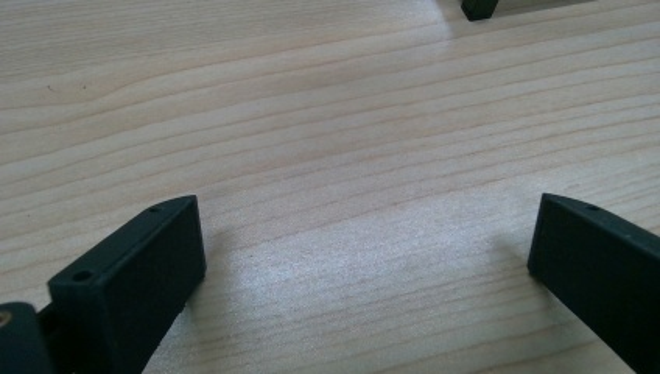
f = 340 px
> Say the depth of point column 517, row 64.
105 millimetres
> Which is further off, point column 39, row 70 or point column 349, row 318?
point column 39, row 70
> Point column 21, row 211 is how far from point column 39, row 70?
49 millimetres
